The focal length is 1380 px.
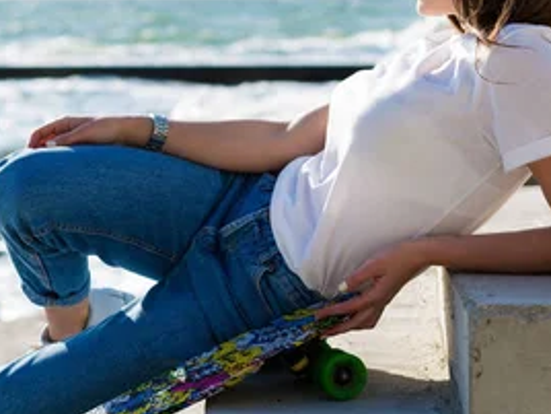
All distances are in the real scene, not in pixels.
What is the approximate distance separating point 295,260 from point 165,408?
338 mm

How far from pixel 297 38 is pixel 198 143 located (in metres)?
42.9

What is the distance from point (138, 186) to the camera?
2415 millimetres

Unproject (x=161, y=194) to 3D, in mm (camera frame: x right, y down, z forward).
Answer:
(-201, -22, 2420)

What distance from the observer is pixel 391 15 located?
58.7 meters

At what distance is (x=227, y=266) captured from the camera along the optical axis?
232 cm

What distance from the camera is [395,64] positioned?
2.30 meters

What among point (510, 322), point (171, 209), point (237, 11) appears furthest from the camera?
point (237, 11)

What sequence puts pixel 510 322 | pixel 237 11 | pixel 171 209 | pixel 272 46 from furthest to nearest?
pixel 237 11, pixel 272 46, pixel 171 209, pixel 510 322

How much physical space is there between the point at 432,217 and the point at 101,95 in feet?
73.2

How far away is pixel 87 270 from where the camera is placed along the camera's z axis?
8.54 ft

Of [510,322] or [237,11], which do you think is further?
[237,11]

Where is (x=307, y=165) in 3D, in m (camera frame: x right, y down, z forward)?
(0.05, -0.07, 2.37)

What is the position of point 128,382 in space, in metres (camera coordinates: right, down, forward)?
(-0.24, 0.28, 2.22)

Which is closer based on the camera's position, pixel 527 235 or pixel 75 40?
pixel 527 235

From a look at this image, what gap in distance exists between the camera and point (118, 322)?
2.25 meters

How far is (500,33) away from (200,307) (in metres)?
0.65

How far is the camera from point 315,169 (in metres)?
2.35

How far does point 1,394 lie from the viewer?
222 centimetres

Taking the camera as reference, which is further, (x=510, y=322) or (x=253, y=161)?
(x=253, y=161)

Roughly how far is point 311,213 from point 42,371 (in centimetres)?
51

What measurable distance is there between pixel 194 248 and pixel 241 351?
0.94 feet

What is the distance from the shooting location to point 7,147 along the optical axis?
18138 millimetres
